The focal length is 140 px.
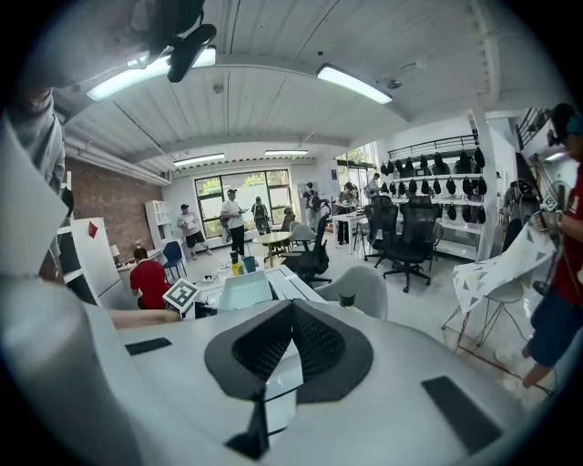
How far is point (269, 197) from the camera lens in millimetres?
4891

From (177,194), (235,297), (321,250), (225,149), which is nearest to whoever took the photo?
(235,297)

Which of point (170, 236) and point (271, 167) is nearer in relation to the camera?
point (170, 236)

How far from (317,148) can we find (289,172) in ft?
4.52

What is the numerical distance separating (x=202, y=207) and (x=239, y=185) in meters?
1.48

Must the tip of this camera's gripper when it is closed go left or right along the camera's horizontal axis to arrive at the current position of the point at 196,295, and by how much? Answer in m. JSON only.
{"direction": "left", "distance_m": 0.202}

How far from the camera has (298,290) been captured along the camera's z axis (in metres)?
0.63

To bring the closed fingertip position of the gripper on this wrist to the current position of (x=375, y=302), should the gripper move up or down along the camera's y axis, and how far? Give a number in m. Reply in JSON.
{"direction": "down", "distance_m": 0.301}

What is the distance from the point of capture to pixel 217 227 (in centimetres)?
453.1

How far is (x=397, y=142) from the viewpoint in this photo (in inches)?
225.61

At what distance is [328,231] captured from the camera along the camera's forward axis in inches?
187.95

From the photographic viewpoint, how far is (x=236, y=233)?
115.36 inches

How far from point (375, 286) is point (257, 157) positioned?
483.6cm

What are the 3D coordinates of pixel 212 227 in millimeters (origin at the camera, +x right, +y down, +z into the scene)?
(-2824, -203, 4461)

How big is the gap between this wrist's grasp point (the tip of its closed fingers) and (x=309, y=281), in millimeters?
1779

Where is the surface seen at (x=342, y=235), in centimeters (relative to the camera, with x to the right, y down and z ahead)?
(124.8, 6.1, 331.6)

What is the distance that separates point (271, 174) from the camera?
15.700ft

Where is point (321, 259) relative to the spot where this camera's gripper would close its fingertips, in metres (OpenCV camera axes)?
(0.335, 0.261, 1.457)

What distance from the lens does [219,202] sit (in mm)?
4414

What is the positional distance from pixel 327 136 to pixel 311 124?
33.45 inches

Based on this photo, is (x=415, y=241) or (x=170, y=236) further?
(x=170, y=236)

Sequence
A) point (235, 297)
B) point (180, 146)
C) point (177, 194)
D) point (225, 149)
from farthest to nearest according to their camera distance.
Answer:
point (177, 194)
point (225, 149)
point (180, 146)
point (235, 297)

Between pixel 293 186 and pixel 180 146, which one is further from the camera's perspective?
pixel 293 186

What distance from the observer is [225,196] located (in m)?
4.39

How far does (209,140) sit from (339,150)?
146.37 inches

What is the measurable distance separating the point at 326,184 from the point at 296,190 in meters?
1.47

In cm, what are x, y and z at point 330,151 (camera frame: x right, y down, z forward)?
(128.2, -279.5, 424.5)
